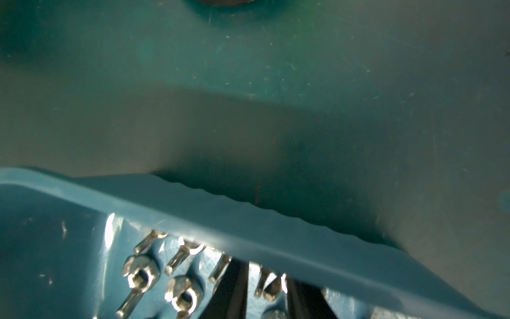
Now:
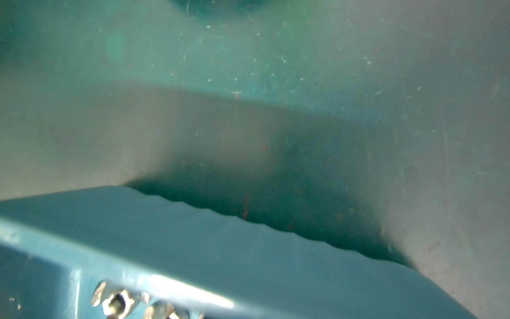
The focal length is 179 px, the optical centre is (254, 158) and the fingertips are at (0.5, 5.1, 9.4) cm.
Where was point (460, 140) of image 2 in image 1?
[447, 140]
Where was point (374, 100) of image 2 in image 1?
[372, 103]
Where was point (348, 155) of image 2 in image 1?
[348, 151]
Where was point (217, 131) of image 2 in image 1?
[232, 128]
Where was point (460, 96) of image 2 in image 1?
[447, 102]
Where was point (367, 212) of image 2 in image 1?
[364, 203]
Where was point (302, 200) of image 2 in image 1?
[306, 191]
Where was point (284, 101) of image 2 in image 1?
[292, 103]
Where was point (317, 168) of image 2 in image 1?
[321, 162]
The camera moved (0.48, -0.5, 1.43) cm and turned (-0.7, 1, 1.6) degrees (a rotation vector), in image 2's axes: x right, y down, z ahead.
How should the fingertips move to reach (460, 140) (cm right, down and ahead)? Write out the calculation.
Match in image 1: (447, 140)
Lens distortion: small
Corrected for the turn = (447, 140) rotated by (0.7, -1, -1.6) degrees = (440, 133)
Shift in x = 440 - 460 = -20 px
Pixels from centre = 440 - 254 = 186 px
Depth = (focal length * move right - pixels from centre * move ahead) / shift = (179 * 0.48 - 186 * 1.43) / (-20) = (85.92 - 265.98) / (-20) = -180.06 / (-20) = 9.0 cm
Right of the camera = (x - centre x) * depth / focal length = (460 - 254) * 9.0 / 179 = 10.4 cm
Down from the camera = (y - centre y) * depth / focal length = (140 - 158) * 9.0 / 179 = -0.9 cm
From the fingertips = (right, down, depth) - fingertips = (10.4, -0.9, 9.0) - (0.5, 5.1, 9.4) = (9.9, -6.0, -0.4) cm
Is that point where the fingertips would close? no
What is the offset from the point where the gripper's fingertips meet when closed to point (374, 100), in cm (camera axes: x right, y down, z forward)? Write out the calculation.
Match in image 1: (372, 103)
Lens distortion: small
Corrected for the turn = (372, 103) rotated by (0.7, -1, -1.6) degrees = (366, 98)
Shift in x = 366 - 374 = -8 px, too small to triangulate
Depth ~ 9.5 cm
Right of the camera ~ 6.4 cm
Down from the camera ~ -2.9 cm
From the fingertips = (right, down, depth) - fingertips = (6.4, -2.9, 9.5) - (0.5, 5.1, 9.4) = (5.9, -8.0, 0.1) cm
Is that point where the fingertips would close? no
